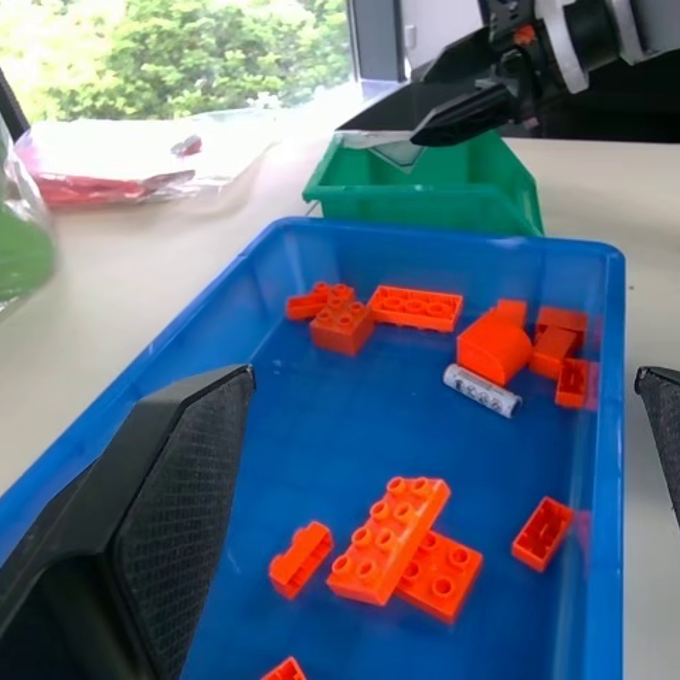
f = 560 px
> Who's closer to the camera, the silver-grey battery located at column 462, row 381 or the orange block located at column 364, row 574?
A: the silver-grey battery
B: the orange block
B
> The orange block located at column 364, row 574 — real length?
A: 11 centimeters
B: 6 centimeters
B
